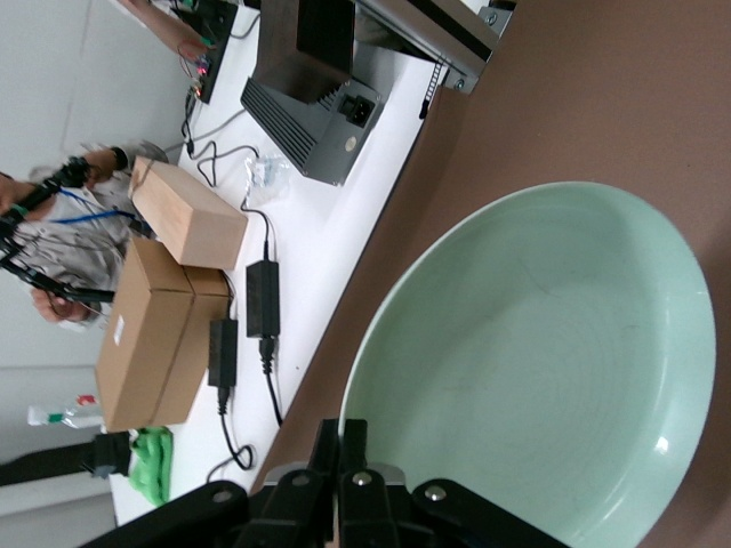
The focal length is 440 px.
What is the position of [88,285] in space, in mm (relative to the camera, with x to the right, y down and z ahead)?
(-866, 22, 1355)

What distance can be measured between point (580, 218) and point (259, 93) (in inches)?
21.38

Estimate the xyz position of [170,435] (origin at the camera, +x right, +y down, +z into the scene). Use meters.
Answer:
(-0.386, 0.305, 0.856)

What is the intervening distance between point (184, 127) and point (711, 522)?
107.6 cm

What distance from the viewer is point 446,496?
10.7cm

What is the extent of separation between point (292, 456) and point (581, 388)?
43.9cm

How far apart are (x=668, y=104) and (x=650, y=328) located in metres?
0.177

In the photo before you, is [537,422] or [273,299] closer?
[537,422]

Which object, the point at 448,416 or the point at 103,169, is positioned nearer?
the point at 448,416

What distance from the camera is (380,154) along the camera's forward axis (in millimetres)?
497

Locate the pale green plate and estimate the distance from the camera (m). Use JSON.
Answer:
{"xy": [537, 365], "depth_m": 0.191}

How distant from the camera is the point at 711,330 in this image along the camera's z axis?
0.600 ft

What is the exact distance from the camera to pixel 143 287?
66.4 cm

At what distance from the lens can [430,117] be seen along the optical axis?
43.5 cm

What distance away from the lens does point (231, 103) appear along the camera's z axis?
815 mm

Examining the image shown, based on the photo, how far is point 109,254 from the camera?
138.8 cm

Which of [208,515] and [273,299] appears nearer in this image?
[208,515]

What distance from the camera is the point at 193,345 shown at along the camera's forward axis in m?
0.726
